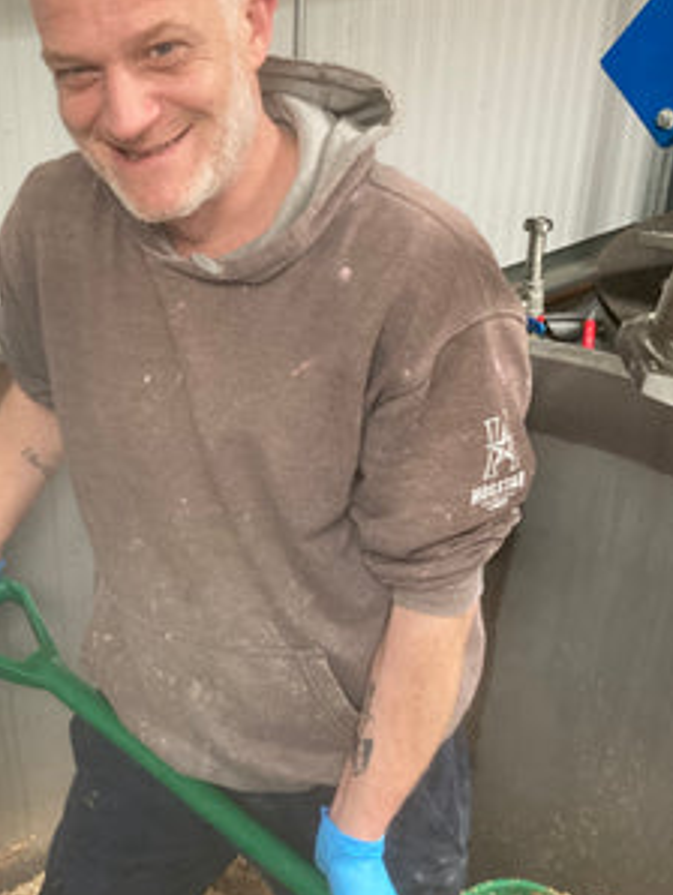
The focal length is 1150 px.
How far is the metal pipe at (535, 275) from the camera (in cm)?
177.0
